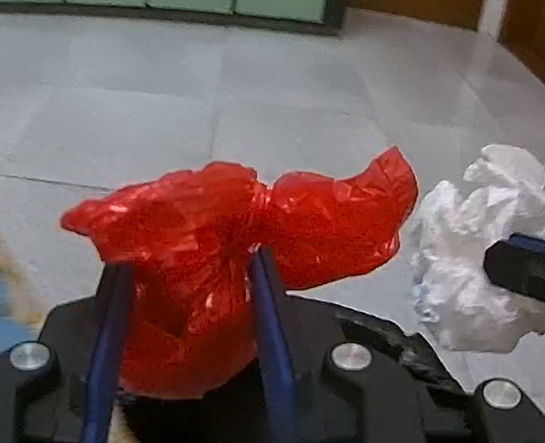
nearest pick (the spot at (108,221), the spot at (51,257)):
spot at (108,221)
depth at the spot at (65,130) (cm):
122.1
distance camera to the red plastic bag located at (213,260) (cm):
12.0
